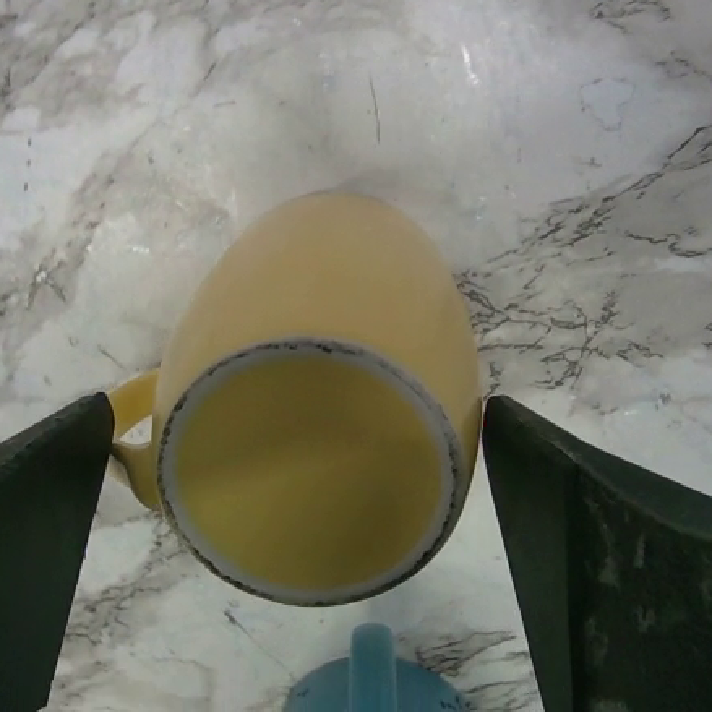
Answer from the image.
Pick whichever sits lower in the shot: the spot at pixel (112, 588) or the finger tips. In the shot, the spot at pixel (112, 588) appears lower than the finger tips.
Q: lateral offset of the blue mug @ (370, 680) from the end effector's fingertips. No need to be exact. I'd say 0.02 m to the right.
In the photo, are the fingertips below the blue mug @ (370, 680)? No.
